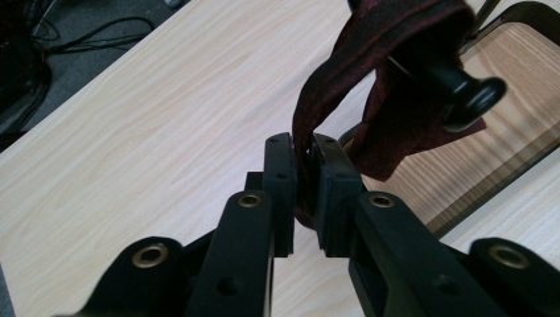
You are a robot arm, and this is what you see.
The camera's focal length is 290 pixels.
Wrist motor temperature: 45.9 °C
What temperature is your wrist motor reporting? 45.9 °C
i need the depth for the point at 498,139
I need it in cm. 22 cm or so.
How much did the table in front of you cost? I can't tell what the table cost from a photo.
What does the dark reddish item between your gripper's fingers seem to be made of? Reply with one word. Fabric
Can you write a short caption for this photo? A black gripper holds a dark maroon cloth above a pale tabletop.
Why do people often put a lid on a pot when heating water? A lid traps heat, so the water boils sooner and less energy is wasted.
Give the depth of the wood tray located at 522,126 relative to the camera. I need it in cm. 22 cm from the camera.
